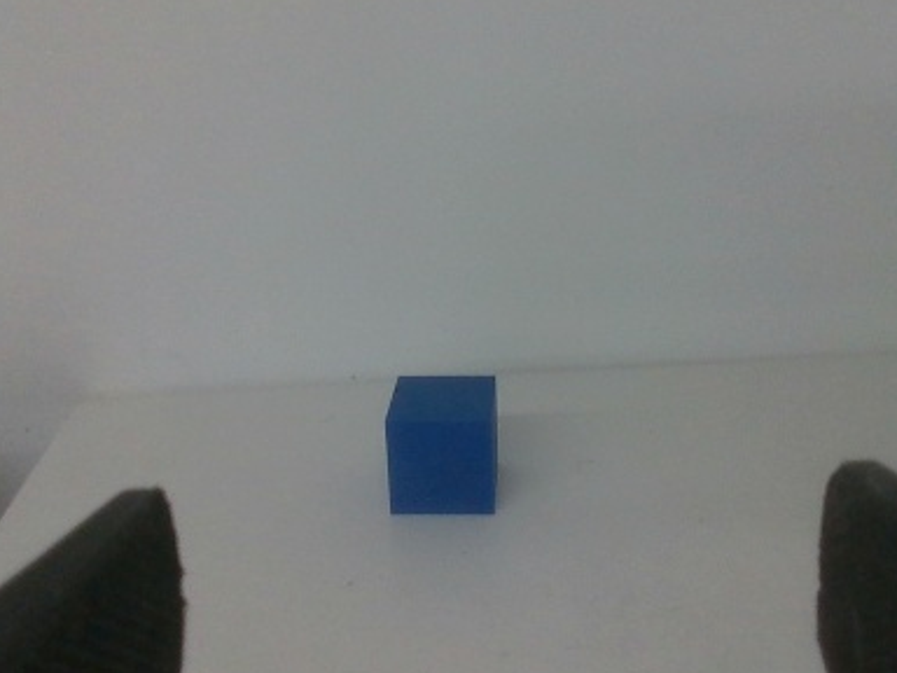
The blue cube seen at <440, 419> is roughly 52 millimeters across.
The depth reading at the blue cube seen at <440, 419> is 498 millimeters.
